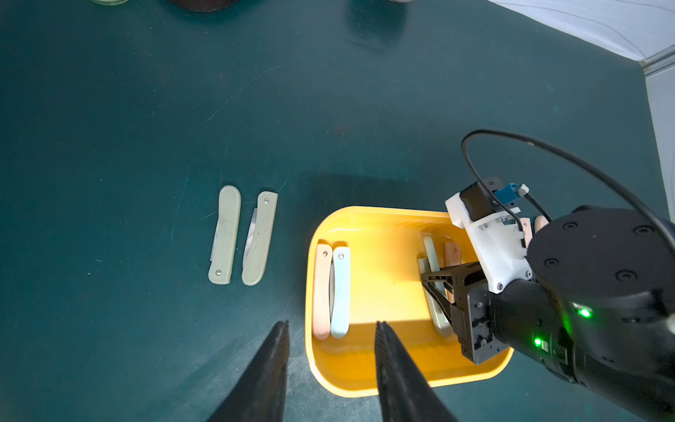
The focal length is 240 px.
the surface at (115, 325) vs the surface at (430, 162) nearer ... The surface at (115, 325)
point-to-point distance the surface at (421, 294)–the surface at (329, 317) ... 13 centimetres
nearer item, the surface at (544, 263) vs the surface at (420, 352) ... The surface at (544, 263)
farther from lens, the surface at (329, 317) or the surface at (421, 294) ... The surface at (421, 294)
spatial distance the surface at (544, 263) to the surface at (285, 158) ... 25 centimetres
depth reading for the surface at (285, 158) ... 29 centimetres
